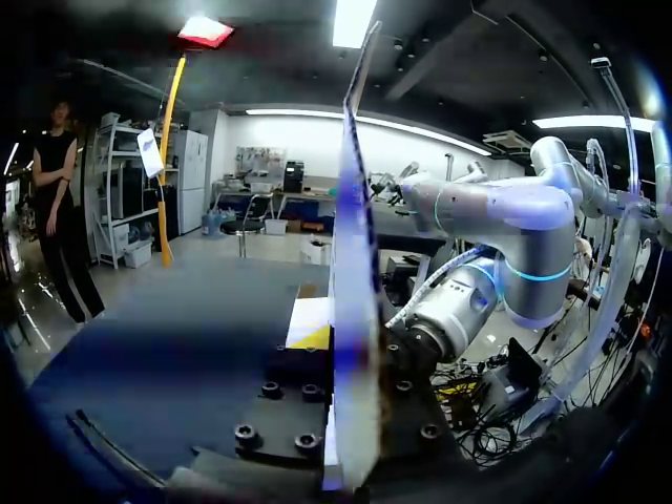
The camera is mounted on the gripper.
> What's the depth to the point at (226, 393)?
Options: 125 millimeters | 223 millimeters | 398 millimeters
223 millimeters
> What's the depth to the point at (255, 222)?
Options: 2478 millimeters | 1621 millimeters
1621 millimeters
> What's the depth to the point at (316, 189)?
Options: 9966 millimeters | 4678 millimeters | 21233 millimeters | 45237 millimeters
4678 millimeters
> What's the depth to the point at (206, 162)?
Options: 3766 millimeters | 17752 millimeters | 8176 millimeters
3766 millimeters
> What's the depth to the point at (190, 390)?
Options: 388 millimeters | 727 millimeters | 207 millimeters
207 millimeters
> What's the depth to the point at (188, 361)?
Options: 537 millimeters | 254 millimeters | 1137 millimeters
254 millimeters
